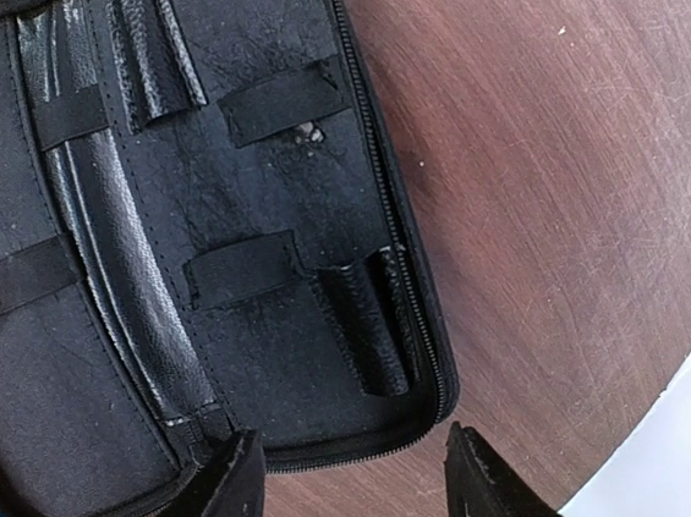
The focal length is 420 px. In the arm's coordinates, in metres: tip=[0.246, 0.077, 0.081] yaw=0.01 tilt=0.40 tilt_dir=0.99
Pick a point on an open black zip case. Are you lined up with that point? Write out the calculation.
Open black zip case: pixel (234, 182)
Going straight down, the gripper lands at: (319, 366)
Offset right in the picture ≈ -0.026 m
Offset up in the picture ≈ 0.066 m
Picture right, in the arm's axes = (cos(yaw), sin(yaw)) = (cos(0.01), sin(0.01)) = (1.000, 0.010)
Picture up, in the arm's axes = (-sin(yaw), cos(yaw)) = (-0.010, 1.000)
Move = offset right × picture right + offset up × picture up = -0.026 × (1.000, 0.010) + 0.066 × (-0.010, 1.000) = (-0.027, 0.066) m
Goal = tip + move = (0.246, 0.077) + (-0.027, 0.066) = (0.219, 0.143) m
Length of the move = √((-0.027)² + 0.066²) = 0.071 m
Lined up (within 0.02 m)? 0.071 ≥ 0.02, so no
